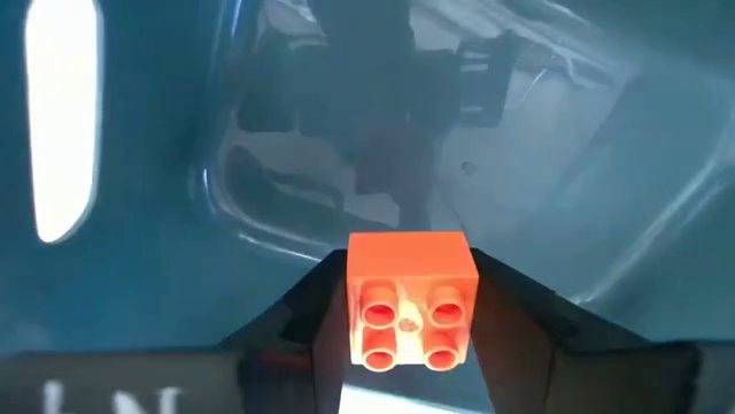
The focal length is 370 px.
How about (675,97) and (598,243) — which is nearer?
(675,97)

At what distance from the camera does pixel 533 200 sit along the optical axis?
151 millimetres

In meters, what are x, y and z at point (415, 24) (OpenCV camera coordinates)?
(0.016, -0.058, 0.118)

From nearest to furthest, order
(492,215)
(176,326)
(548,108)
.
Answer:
(176,326), (548,108), (492,215)

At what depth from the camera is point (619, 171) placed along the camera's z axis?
14.5 cm

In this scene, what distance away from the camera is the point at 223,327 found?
11.9 centimetres

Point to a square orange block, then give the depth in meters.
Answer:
(410, 300), 0.090 meters

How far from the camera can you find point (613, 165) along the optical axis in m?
0.143

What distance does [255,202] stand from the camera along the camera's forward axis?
0.147 metres

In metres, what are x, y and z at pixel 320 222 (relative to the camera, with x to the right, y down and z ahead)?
(-0.018, 0.007, 0.154)

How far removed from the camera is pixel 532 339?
6.7cm

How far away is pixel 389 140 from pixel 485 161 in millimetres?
38

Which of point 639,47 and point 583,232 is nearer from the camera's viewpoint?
point 639,47

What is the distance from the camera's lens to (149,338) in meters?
0.102

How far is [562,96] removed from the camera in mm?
130

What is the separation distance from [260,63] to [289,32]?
1.4cm

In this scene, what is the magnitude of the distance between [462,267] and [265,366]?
5.9 cm

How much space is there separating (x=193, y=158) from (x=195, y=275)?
4.1 cm
